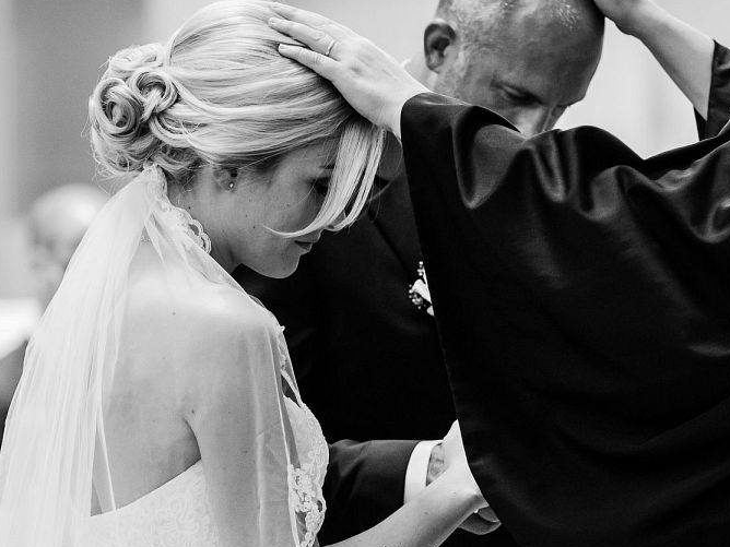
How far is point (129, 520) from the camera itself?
253 centimetres

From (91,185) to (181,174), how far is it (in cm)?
911

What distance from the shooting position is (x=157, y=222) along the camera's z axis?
8.61 ft

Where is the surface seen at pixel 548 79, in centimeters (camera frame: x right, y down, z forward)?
(26, -27, 314)

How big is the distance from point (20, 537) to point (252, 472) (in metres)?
0.38

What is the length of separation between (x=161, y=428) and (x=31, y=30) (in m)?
9.72

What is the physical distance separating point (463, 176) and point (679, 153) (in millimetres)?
250

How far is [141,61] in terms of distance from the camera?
265 centimetres

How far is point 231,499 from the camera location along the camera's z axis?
2495 mm

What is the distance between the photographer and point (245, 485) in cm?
250

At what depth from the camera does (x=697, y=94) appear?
10.1 feet

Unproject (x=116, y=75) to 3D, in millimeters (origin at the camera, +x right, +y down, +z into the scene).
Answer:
(-297, -236, 2631)

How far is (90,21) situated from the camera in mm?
12086

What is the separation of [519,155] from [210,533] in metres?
0.56

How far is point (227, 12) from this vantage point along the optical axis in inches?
105

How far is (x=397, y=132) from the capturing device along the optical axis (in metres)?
2.60

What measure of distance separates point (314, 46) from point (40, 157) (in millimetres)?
9374

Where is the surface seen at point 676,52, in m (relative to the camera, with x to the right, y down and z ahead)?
(0.43, -0.30, 3.08)
